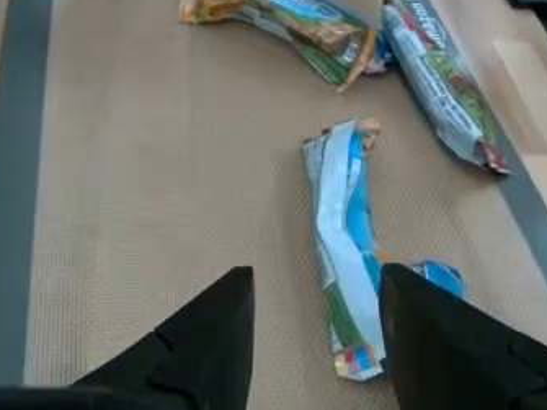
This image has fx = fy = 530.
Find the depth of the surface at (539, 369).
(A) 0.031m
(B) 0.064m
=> B
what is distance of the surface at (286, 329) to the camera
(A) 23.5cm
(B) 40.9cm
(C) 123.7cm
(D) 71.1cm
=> A
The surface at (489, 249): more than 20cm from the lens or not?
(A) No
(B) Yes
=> B
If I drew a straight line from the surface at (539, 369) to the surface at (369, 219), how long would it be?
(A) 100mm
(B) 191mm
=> B
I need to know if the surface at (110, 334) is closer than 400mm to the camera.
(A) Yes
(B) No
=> A
